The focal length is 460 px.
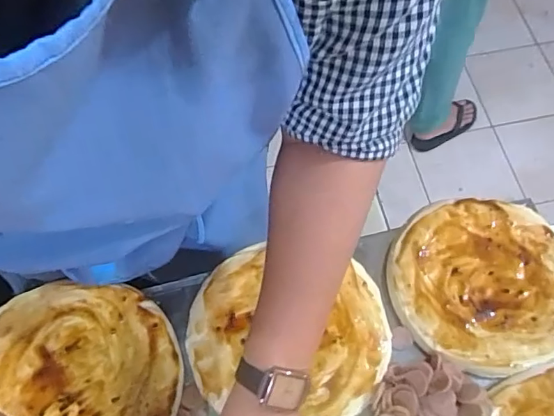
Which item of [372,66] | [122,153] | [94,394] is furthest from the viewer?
[94,394]

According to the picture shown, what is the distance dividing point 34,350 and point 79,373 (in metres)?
0.05

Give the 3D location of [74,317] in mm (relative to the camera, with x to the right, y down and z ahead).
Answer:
(-201, 111, 459)

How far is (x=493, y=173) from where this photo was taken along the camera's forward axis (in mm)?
1544

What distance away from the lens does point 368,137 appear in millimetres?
315

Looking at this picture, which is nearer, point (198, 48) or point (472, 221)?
point (198, 48)

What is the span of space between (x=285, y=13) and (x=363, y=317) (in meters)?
0.32

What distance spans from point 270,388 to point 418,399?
0.594ft

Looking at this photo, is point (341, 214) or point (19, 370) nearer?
point (341, 214)

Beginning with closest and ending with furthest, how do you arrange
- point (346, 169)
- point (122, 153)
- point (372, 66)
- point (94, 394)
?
point (122, 153), point (372, 66), point (346, 169), point (94, 394)

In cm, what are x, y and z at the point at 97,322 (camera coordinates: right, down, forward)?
(-17.9, 11.5, 45.8)

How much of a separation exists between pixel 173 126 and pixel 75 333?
0.31 metres

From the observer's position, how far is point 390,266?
492 mm

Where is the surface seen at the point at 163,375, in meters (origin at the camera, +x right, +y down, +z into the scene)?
(-0.110, 0.163, 0.437)

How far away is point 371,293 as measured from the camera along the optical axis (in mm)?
476

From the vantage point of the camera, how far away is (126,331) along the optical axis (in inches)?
17.80

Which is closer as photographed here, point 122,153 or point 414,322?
point 122,153

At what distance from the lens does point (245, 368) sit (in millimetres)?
350

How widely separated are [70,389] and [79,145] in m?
0.30

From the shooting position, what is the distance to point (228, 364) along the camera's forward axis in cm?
44.3

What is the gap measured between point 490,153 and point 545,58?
520mm

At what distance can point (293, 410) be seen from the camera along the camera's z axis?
339 mm

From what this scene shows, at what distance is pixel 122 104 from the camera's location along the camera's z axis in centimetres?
22.1
